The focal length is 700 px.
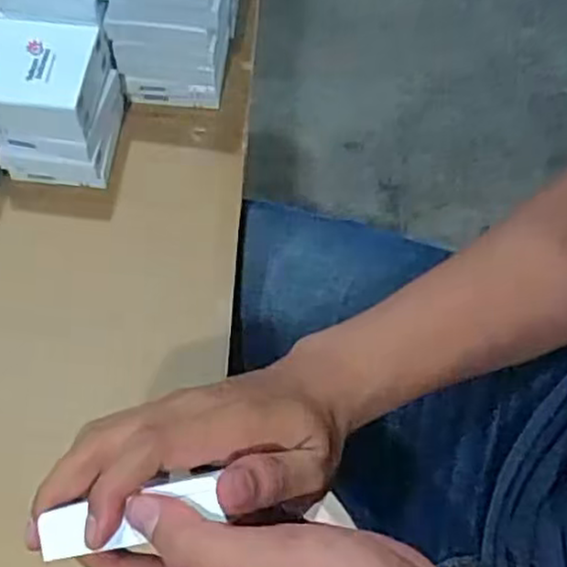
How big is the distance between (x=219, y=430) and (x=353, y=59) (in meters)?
1.55

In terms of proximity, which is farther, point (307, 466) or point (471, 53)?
point (471, 53)

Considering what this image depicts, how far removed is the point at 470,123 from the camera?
1691mm

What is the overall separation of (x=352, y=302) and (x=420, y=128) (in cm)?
122.3

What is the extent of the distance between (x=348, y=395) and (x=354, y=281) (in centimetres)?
18.0

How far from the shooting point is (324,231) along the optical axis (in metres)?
0.61

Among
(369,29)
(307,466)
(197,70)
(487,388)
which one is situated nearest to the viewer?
(307,466)

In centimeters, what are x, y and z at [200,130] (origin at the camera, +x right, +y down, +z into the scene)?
(-7.6, -13.8, 63.4)

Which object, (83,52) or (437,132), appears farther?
(437,132)

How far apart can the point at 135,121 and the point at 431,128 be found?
1173 millimetres

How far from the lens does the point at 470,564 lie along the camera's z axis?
0.42m

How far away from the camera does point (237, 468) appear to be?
0.28 meters

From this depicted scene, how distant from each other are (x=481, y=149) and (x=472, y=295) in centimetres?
130.3

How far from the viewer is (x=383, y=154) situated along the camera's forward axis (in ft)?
5.31

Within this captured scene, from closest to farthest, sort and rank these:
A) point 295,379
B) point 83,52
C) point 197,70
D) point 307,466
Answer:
1. point 307,466
2. point 295,379
3. point 83,52
4. point 197,70

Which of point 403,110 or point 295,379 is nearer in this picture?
point 295,379

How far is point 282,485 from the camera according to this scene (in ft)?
0.97

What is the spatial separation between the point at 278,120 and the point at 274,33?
22.4cm

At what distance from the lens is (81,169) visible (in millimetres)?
566

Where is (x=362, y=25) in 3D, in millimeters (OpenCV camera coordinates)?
(184, -621, 1743)

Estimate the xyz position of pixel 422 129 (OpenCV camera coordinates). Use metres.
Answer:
(0.315, -0.354, 1.678)

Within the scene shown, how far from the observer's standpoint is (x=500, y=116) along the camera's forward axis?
1700 millimetres

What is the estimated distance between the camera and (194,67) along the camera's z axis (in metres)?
0.59
